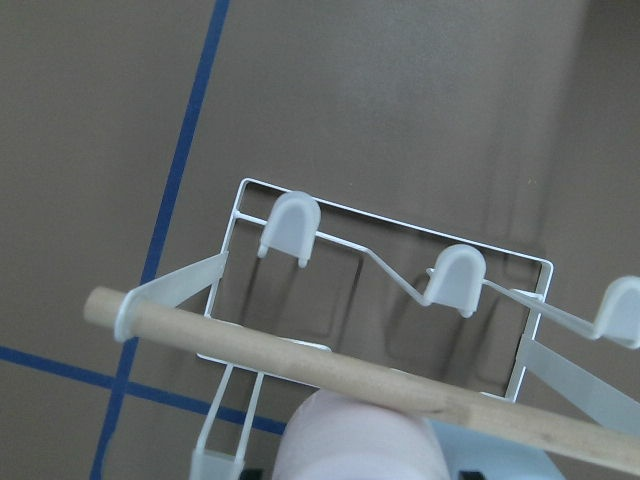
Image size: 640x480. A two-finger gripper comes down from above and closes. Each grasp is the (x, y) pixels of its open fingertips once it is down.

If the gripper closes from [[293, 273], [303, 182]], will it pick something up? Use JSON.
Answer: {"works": true}

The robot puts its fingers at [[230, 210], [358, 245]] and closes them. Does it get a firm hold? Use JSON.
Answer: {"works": true}

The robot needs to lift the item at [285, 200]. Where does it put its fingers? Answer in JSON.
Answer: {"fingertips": [[248, 214], [340, 240]]}

